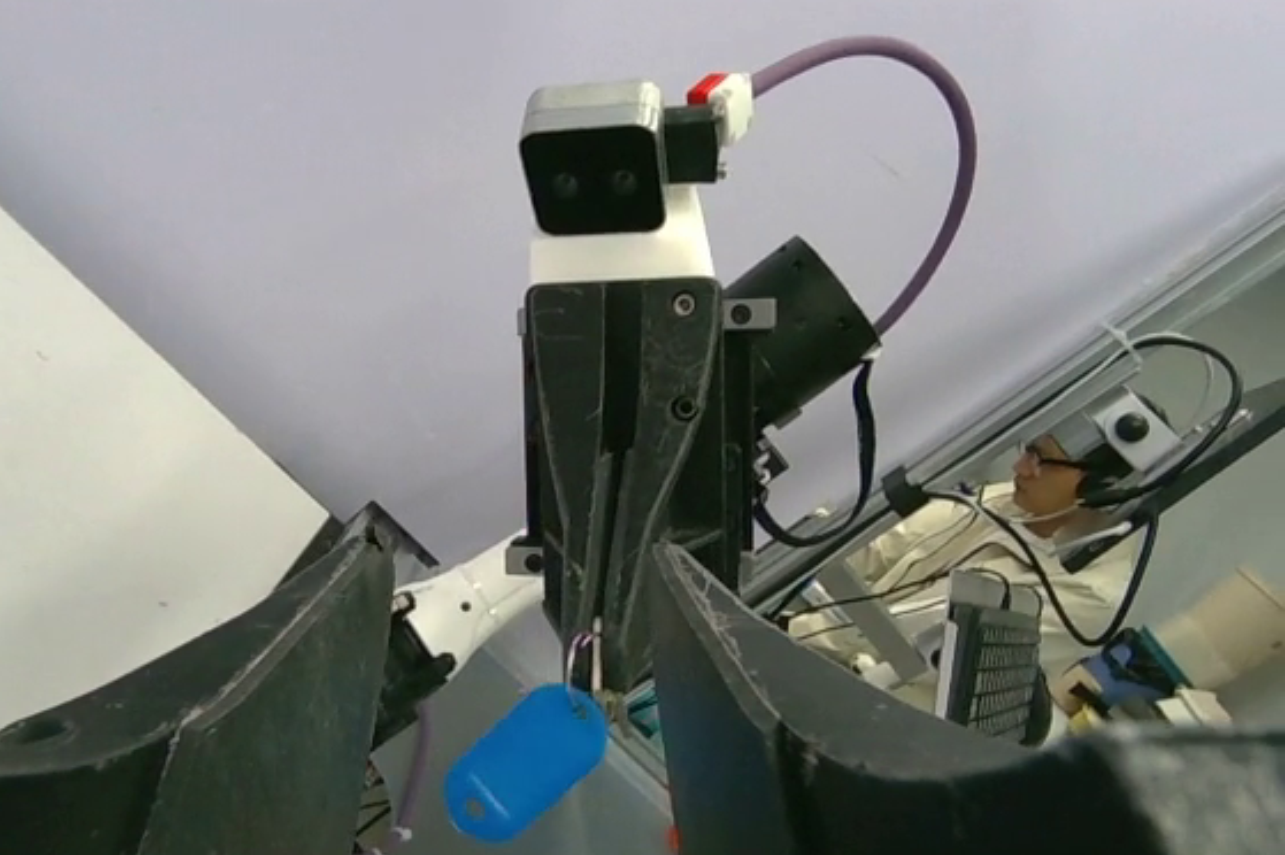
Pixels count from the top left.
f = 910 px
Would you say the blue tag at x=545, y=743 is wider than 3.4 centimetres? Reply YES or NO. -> NO
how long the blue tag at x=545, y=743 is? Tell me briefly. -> Measured end to end, the blue tag at x=545, y=743 is approximately 4.1 centimetres.
